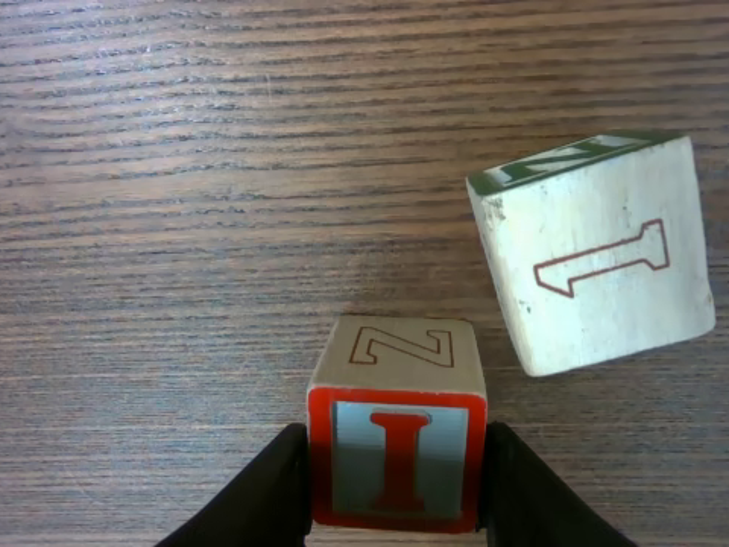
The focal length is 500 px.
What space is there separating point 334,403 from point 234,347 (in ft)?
0.137

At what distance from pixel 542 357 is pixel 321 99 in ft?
0.207

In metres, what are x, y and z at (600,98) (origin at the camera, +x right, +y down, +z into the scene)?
(0.044, -0.033, 0.089)

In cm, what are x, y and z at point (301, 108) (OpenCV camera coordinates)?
(-1.2, -3.2, 9.8)

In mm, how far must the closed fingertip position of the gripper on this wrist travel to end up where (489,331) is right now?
32

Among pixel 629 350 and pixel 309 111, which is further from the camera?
pixel 309 111

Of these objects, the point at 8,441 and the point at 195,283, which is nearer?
the point at 195,283

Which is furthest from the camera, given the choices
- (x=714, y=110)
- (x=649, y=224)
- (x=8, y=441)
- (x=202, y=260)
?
(x=8, y=441)

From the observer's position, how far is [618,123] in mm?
90

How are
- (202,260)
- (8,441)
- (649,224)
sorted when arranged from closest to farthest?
(649,224)
(202,260)
(8,441)

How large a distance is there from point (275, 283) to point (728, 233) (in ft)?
0.307

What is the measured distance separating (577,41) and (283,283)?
0.075 metres

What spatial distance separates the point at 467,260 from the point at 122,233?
2.94 inches

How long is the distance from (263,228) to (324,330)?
0.085ft

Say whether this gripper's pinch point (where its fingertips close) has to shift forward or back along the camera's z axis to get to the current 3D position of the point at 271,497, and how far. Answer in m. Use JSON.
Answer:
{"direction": "back", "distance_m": 0.026}

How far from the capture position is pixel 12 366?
0.413ft

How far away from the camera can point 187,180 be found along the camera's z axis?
10.5 cm

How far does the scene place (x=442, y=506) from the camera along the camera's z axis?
0.084 metres

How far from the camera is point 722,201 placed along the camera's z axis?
0.298ft

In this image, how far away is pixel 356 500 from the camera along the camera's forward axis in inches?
3.40

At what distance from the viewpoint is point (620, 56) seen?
0.086 m

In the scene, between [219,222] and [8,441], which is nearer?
[219,222]

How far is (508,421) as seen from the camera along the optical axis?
112mm

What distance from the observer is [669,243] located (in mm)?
66

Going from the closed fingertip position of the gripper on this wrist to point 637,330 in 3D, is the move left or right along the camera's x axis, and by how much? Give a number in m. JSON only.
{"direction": "right", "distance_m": 0.034}

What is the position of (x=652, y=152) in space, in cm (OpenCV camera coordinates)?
(3.8, -1.6, 6.3)

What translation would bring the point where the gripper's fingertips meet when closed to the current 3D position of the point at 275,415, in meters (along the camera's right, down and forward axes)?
(-0.027, 0.000, 0.025)
